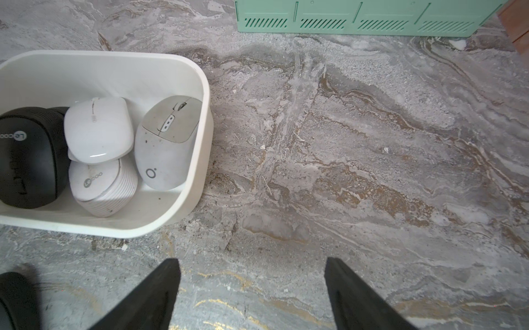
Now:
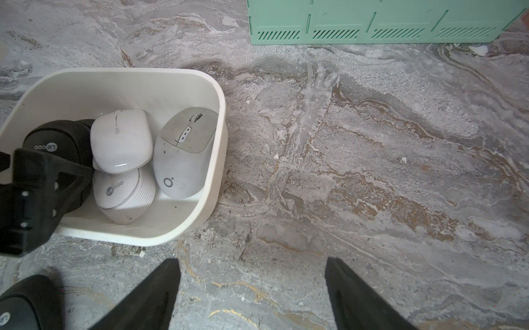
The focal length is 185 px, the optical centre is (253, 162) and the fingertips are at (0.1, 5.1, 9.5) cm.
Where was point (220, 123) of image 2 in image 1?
[204, 111]
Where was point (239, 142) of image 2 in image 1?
[226, 132]
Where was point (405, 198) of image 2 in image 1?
[386, 186]
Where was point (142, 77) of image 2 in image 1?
[121, 62]
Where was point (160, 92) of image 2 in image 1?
[140, 79]
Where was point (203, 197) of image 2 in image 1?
[186, 187]
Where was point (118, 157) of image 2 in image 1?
[96, 147]
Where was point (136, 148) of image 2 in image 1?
[116, 137]
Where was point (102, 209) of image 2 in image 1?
[79, 201]
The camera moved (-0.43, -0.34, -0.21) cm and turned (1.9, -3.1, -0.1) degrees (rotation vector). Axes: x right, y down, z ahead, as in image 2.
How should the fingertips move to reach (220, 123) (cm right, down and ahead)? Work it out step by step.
Same point in image 1: (204, 111)
Lens distortion: small
Corrected for the turn = (204, 111) rotated by (-1.9, 3.1, 0.1) degrees = (215, 118)
Disparity in x = 215 − 220 = -5 px, too small to triangulate
Estimated depth ≈ 17.3 cm
Right of the camera ≈ -3.1 cm
Down from the camera ≈ -3.4 cm
From the fingertips = (right, down, depth) − fingertips = (-3.1, -3.4, 17.3) − (0.1, 5.1, 9.5) = (-3.2, -8.5, 7.8) cm
Is that point where the fingertips would close? no
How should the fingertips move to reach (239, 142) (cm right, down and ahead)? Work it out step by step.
Same point in image 1: (226, 132)
Lens distortion: small
Corrected for the turn = (226, 132) rotated by (-1.9, 3.1, 0.1) degrees = (236, 138)
Disparity in y = 138 − 142 = -4 px, too small to triangulate
Estimated depth ≈ 24.0 cm
Right of the camera ≈ -1.8 cm
Down from the camera ≈ -2.4 cm
From the fingertips = (right, down, depth) − fingertips = (-1.8, -2.4, 24.0) − (0.1, 5.1, 9.5) = (-1.9, -7.5, 14.5) cm
Is that point where the fingertips would close? no
